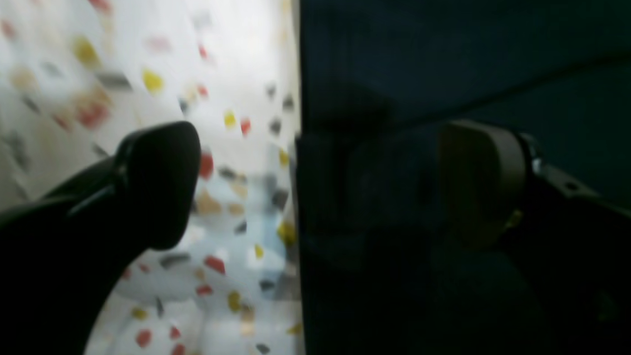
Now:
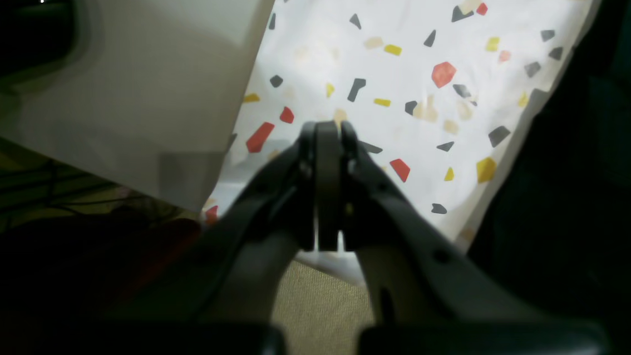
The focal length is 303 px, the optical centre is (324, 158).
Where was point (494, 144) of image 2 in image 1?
[282, 207]
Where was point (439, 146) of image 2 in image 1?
[236, 230]
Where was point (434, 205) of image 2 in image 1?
[261, 282]
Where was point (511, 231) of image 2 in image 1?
[336, 279]
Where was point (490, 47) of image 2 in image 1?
[229, 124]
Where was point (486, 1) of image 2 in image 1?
[203, 84]
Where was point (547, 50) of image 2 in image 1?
[280, 105]
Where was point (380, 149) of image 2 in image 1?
[188, 254]
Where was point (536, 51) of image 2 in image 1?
[270, 110]
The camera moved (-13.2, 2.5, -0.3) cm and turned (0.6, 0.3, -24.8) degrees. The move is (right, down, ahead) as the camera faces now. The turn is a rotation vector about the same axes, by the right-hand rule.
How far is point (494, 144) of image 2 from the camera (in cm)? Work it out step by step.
In image 1: (282, 207)
Lens distortion: small
Without the rotation = (282, 207) rotated by (-0.6, -0.3, 24.8) degrees = (263, 188)
Parallax in x = 263 - 494 = -231 px
Pixels from centre = 263 - 324 = -61 px
Depth = (focal length * move right - pixels from centre * move ahead) / parallax = (303 * (-13.2) - (-61) * (-0.3)) / (-231) = (-3999.6 - 18.3) / (-231) = -4017.9 / (-231) = 17.4 cm
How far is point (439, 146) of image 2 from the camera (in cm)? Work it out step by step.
In image 1: (236, 230)
Lens distortion: small
Without the rotation = (236, 230) rotated by (-0.6, -0.3, 24.8) degrees = (211, 189)
Parallax in x = 211 - 439 = -228 px
Pixels from centre = 211 - 324 = -113 px
Depth = (focal length * move right - pixels from centre * move ahead) / parallax = (303 * (-13.2) - (-113) * (-0.3)) / (-228) = (-3999.6 - 33.9) / (-228) = -4033.5 / (-228) = 17.7 cm
